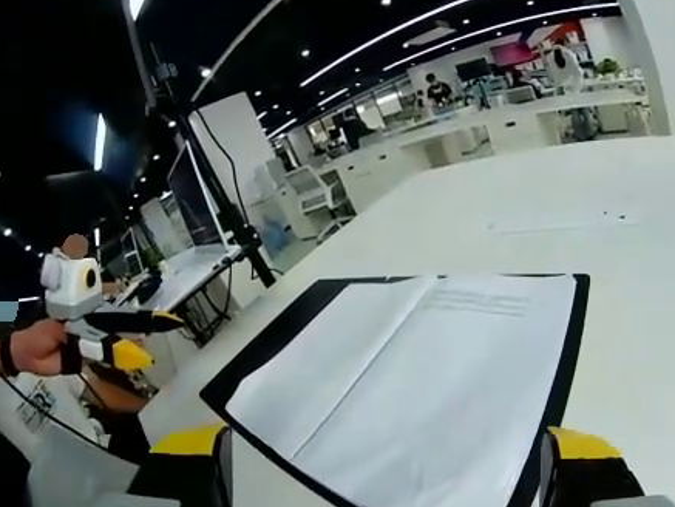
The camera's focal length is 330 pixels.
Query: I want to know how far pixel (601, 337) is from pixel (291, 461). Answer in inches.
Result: 12.1 inches
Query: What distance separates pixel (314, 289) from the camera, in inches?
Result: 24.3 inches
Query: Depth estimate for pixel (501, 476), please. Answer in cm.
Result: 15.2 centimetres
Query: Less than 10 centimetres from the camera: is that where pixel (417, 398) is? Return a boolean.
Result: False
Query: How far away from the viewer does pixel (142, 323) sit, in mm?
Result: 374 millimetres
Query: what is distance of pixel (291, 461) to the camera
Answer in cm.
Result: 25.5 centimetres
